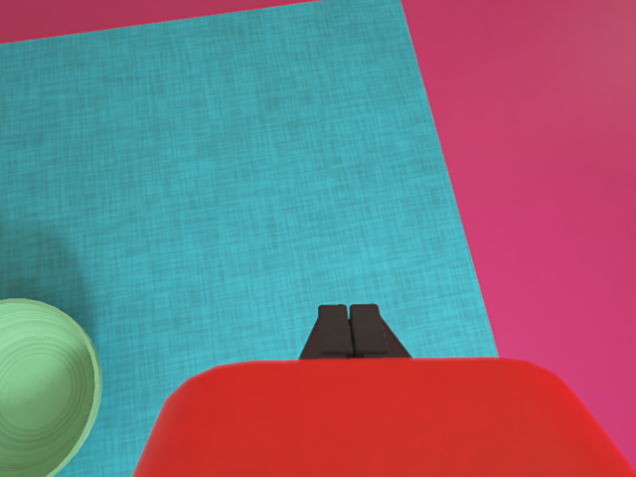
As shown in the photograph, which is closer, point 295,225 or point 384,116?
point 295,225

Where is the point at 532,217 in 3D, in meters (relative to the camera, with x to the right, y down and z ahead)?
(0.580, -0.058, 1.201)

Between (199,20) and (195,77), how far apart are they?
0.07m

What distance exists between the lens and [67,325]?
0.34 meters

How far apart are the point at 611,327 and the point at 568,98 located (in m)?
0.66

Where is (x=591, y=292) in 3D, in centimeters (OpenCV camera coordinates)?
(71.1, 14.1, 115.1)

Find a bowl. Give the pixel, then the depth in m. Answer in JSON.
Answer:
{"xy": [44, 388], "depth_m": 0.351}

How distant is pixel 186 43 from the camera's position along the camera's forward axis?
0.44 m

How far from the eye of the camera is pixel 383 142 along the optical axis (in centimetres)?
41.6

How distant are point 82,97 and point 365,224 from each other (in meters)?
0.29

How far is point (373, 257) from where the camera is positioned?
1.271ft

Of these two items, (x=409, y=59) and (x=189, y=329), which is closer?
(x=189, y=329)

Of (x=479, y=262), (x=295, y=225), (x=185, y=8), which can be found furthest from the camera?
(x=185, y=8)

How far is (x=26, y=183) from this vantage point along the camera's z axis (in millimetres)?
399

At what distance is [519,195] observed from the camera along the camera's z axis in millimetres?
1217

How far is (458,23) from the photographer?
1.36 metres

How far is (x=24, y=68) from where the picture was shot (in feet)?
1.41

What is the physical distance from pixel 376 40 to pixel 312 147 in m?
0.13
